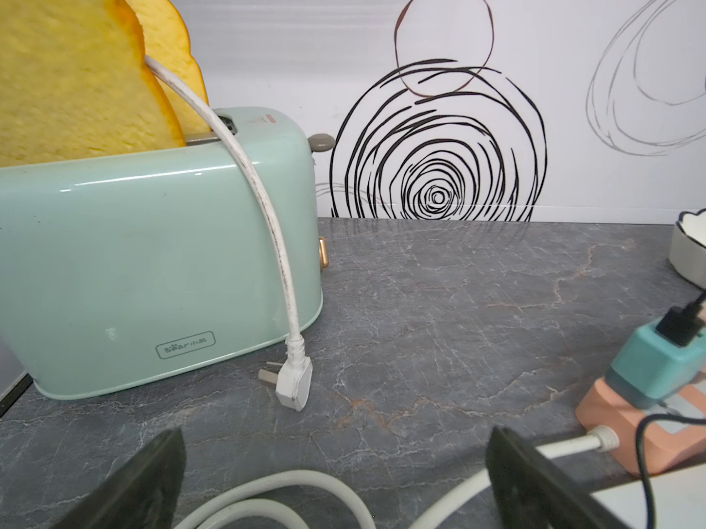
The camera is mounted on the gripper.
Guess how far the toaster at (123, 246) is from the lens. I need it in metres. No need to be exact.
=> 0.18 metres
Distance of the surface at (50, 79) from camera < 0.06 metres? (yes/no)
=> No
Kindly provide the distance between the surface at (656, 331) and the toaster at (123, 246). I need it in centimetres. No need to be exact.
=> 31 centimetres
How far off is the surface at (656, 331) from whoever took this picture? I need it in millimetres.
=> 203 millimetres
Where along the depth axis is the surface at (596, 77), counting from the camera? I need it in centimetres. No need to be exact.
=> 43 centimetres
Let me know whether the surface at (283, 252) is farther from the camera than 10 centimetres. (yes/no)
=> Yes
